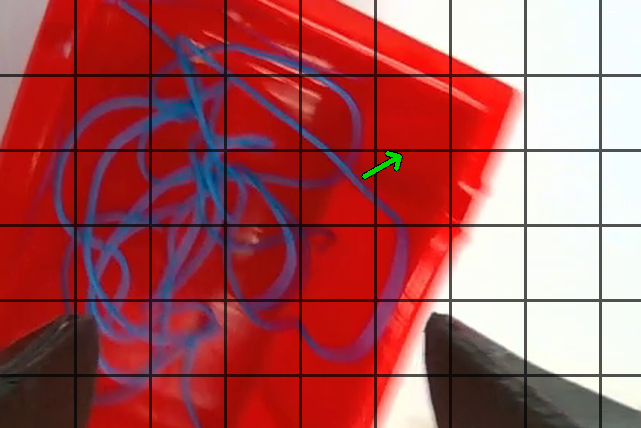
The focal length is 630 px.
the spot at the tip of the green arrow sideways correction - Right by 1.8 inches.
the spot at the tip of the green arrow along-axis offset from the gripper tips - 2.9 inches.
